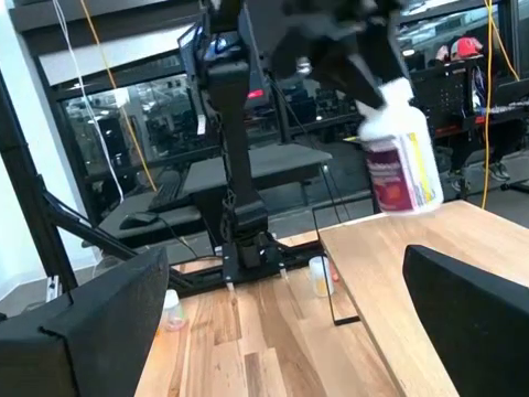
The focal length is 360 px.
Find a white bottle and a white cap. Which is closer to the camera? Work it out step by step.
White bottle: at (393, 132), depth ~ 35.4 cm
White cap: at (175, 297), depth ~ 62.3 cm
Comparison: 35.4 < 62.3
Answer: white bottle
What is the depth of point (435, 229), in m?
0.411
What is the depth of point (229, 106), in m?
0.594
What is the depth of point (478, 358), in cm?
7.6
